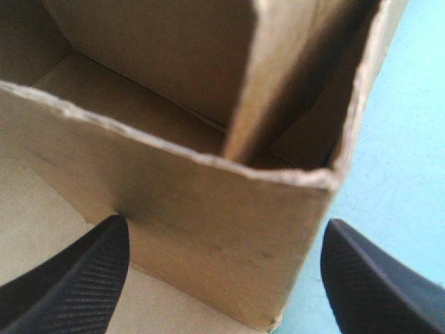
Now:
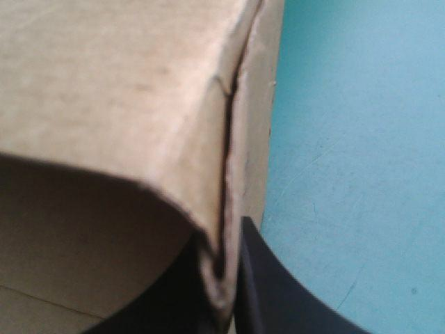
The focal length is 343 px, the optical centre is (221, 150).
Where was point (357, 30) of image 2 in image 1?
[408, 18]
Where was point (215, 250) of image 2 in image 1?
moved
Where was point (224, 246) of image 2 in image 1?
moved
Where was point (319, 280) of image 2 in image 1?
hidden
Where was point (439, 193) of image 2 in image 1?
out of view
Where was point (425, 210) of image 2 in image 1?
out of view
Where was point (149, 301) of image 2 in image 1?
on the gripper
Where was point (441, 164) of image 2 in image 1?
out of view
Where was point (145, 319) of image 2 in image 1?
on the gripper
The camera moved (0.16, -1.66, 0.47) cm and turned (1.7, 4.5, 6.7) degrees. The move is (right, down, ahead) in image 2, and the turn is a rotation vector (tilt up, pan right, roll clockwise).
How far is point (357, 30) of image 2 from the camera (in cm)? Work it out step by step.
Match in image 1: (408, 18)
Lens distortion: small
With the camera's turn undone = (408, 18) rotated by (-1.7, -4.5, -6.7) degrees = (358, 16)
Shift in y = 16 - 30 = -14 px
Pixels from centre = 16 - 150 = -134 px
Depth = (focal length * move down - pixels from centre * move ahead) / shift = (343 * (-1.66) - (-134) * 0.47) / (-14) = (-569.38 - (-62.98)) / (-14) = -506.4 / (-14) = 36.2 cm
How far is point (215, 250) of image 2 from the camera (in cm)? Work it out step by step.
Match in image 1: it moved, so can't triangulate
Depth ~ 9.3 cm
